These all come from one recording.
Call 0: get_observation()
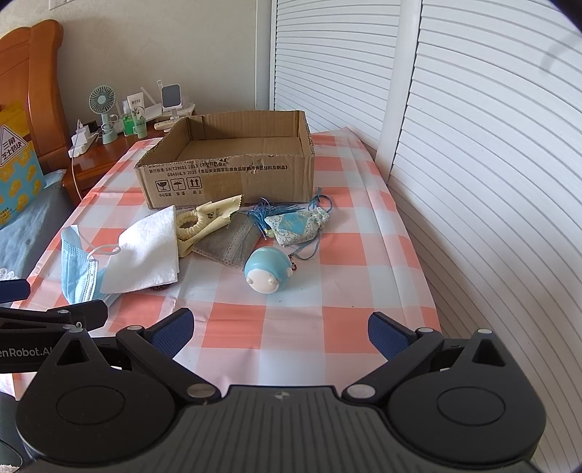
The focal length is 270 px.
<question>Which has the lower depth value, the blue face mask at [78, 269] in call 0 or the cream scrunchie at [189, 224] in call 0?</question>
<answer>the blue face mask</answer>
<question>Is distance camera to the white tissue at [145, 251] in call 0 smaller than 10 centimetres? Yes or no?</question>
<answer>no</answer>
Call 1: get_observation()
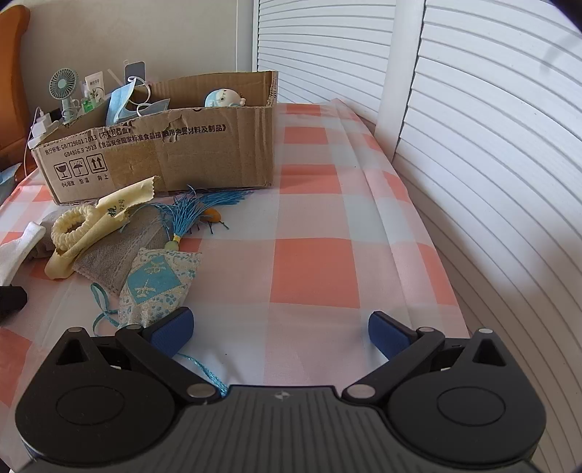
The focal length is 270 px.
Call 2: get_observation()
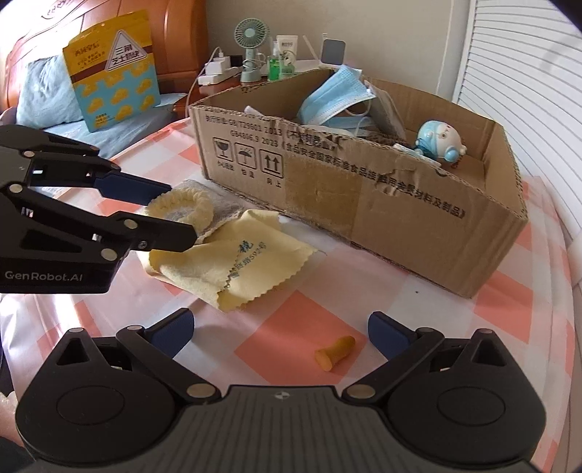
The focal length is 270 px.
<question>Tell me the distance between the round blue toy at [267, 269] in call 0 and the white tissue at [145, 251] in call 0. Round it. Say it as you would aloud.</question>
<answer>fifteen centimetres</answer>
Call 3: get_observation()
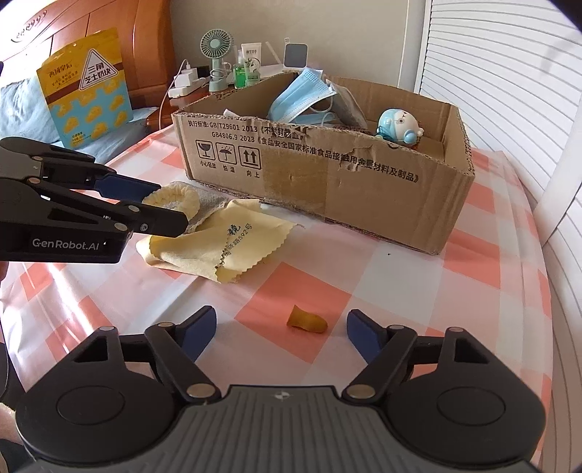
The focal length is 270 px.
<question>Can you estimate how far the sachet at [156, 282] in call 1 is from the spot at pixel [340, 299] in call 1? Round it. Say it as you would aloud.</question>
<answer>eleven centimetres</answer>
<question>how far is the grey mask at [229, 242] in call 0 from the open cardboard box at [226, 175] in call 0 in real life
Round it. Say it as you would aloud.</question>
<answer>ten centimetres</answer>
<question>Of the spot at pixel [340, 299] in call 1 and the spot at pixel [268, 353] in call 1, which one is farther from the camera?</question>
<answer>the spot at pixel [340, 299] in call 1</answer>
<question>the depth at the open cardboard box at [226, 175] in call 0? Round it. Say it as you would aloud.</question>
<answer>thirty-five centimetres</answer>
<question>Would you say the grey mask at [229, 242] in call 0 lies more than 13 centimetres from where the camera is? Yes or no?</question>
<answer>yes</answer>
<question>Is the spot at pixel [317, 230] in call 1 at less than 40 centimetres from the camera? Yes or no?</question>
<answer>yes</answer>
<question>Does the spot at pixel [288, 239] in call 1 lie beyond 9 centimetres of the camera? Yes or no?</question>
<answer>yes</answer>
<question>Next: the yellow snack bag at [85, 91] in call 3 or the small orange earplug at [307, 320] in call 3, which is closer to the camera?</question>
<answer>the small orange earplug</answer>
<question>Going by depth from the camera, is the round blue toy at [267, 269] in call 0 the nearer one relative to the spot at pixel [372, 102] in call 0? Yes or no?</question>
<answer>yes</answer>
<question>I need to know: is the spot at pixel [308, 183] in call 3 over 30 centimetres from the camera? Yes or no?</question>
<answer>no</answer>
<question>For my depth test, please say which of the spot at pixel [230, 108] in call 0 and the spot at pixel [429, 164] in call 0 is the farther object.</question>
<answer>the spot at pixel [230, 108] in call 0</answer>
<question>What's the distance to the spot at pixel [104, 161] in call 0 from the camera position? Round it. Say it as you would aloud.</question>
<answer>sixty-six centimetres</answer>
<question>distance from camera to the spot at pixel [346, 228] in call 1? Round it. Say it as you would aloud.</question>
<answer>twenty centimetres</answer>
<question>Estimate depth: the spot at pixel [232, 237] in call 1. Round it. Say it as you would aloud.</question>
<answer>twenty centimetres</answer>
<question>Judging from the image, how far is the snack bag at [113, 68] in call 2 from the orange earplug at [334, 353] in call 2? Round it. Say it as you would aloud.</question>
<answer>eighty centimetres</answer>
